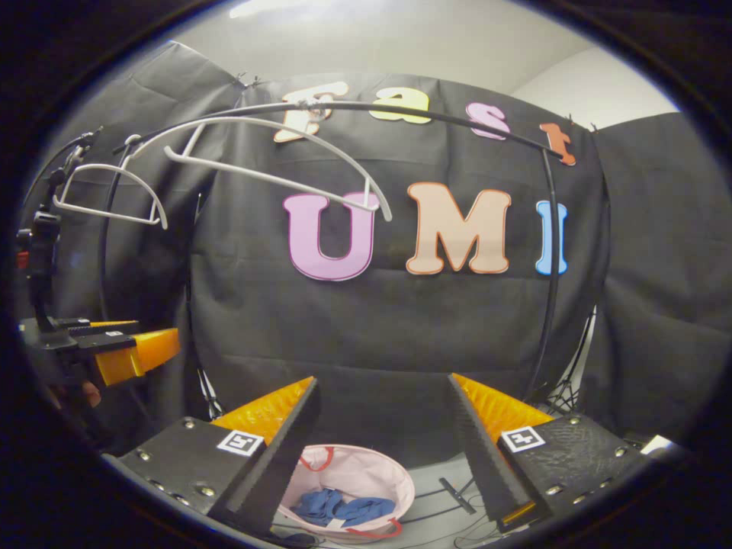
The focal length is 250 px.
Would you say the surface at <357, 268> lies more than 130 centimeters from where the camera is? Answer in JSON.
=> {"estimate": false}
Would you say the surface at <296, 277> lies more than 130 centimeters from where the camera is? Answer in JSON.
=> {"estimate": false}
Would you say the surface at <266, 334> lies more than 30 centimeters from where the camera is? Answer in JSON.
=> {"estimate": true}
Would you say the surface at <360, 100> lies more than 50 centimeters from where the camera is? Answer in JSON.
=> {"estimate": true}
Would you say the surface at <381, 217> lies more than 50 centimeters from where the camera is? Answer in JSON.
=> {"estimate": true}
Would you say the surface at <215, 187> lies more than 100 centimeters from where the camera is? Answer in JSON.
=> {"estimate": false}
